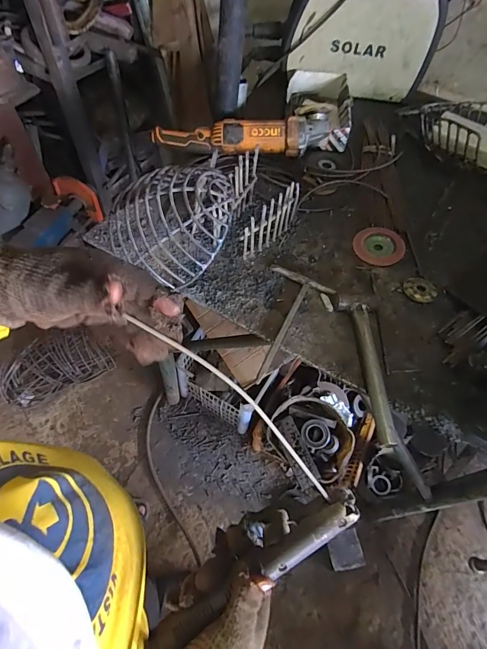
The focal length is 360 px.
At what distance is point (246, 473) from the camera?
128.8 centimetres

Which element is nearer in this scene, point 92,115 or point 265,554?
point 265,554

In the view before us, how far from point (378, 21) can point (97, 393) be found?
1.399 meters

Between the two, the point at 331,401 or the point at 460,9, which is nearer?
the point at 460,9

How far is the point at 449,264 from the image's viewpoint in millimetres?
680

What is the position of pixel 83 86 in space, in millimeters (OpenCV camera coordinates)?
(-541, -806, 1200)

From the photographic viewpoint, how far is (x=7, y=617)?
0.220 m

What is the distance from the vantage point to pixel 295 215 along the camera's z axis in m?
0.710

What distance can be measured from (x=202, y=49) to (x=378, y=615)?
6.034 feet

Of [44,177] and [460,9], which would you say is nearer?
[460,9]

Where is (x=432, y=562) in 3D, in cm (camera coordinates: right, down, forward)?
(59.9, 75.5, 119.7)

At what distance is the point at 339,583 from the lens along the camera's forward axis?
115.9 cm

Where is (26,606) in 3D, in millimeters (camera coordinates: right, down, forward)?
(-133, 173, 227)

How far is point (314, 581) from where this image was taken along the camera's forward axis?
117.4 centimetres

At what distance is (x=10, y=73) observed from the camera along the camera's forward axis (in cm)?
99.5

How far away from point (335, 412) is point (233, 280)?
2.472ft

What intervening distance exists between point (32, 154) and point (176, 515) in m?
1.316

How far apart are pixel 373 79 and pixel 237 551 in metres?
1.033

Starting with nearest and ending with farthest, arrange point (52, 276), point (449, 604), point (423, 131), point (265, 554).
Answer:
point (52, 276) → point (265, 554) → point (423, 131) → point (449, 604)

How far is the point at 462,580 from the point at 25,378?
5.221ft

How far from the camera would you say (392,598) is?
1.125m

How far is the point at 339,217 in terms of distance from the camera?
0.726 m

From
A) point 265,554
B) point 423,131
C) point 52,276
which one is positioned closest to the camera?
point 52,276
